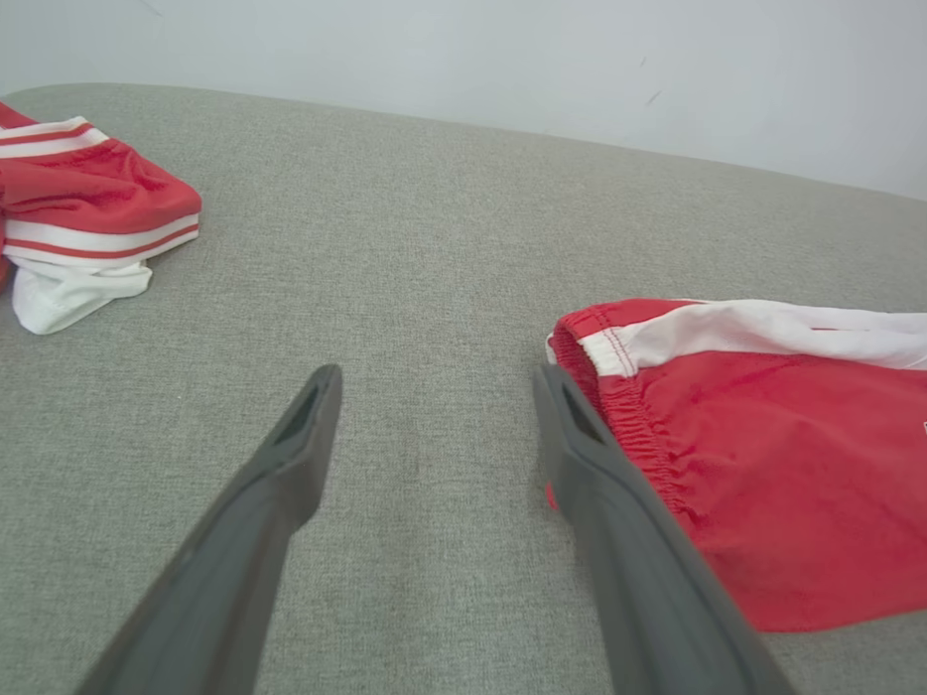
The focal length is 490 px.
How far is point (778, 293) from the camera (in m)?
0.310
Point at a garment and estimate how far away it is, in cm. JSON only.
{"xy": [867, 504], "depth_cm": 19.7}
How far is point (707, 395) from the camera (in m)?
0.213
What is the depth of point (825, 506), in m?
0.195
